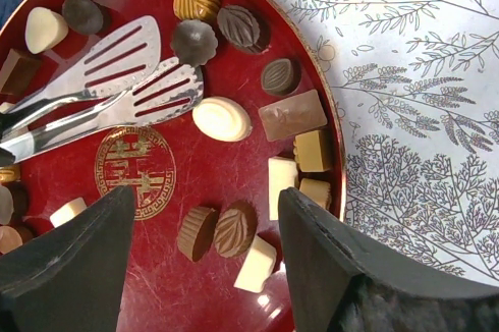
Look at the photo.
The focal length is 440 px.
the red plate @ column 202, row 331 distance along gripper axis (centimetres)	1.2
the chocolate @ column 199, row 222 distance along gripper axis (centimetres)	5.8
gripper lateral delta to the red plate @ column 202, row 331 (centimetres; count right as positive)	-0.3
